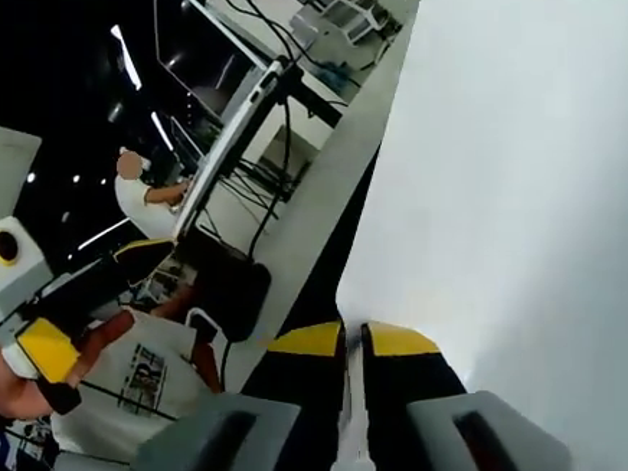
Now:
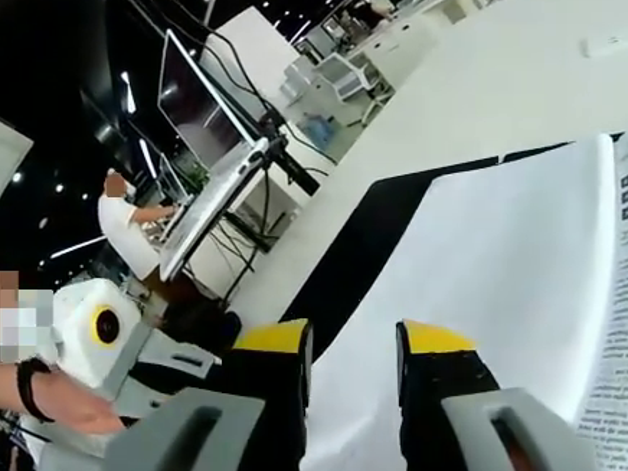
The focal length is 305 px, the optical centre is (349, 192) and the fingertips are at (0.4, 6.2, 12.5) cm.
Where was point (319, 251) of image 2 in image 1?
[351, 183]
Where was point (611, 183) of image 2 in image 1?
out of view
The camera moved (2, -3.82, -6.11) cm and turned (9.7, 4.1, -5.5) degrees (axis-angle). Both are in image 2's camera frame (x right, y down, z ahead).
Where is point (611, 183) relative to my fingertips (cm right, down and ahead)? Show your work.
In image 1: out of view, so can't triangulate
Depth ≈ 13.3 cm
Right of the camera ≈ 15.8 cm
Down from the camera ≈ -0.5 cm
Offset = (right, down, depth) - fingertips = (15.8, -0.5, 13.3) - (0.4, 6.2, 12.5) = (15.4, -6.7, 0.8) cm
Is that point where the fingertips would close? no
